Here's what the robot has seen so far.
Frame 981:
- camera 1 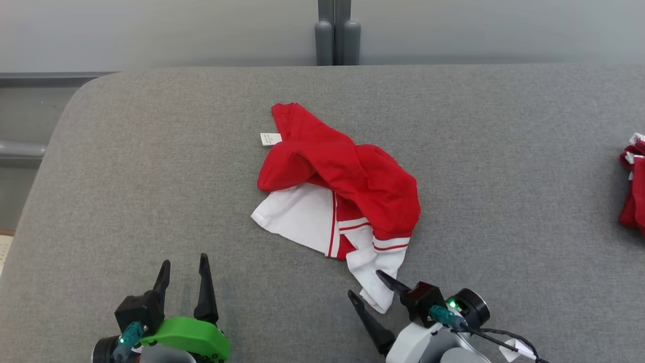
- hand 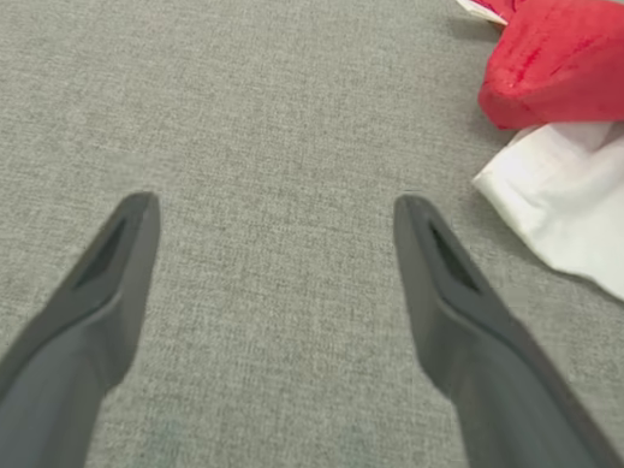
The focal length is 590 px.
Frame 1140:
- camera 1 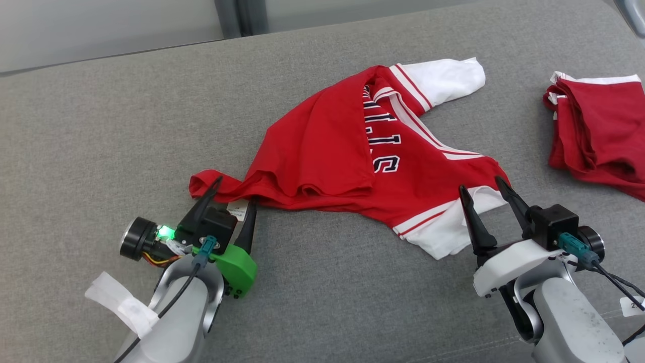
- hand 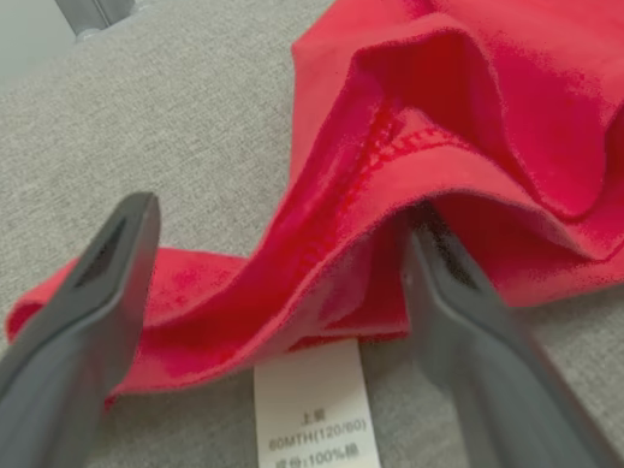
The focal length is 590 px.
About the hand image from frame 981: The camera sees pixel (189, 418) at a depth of 15.0 centimeters.
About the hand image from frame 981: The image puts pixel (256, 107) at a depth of 22.6 centimeters.
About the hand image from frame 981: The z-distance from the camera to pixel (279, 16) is 27.6 centimeters.
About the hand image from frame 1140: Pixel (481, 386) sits 7.6 centimeters from the camera.
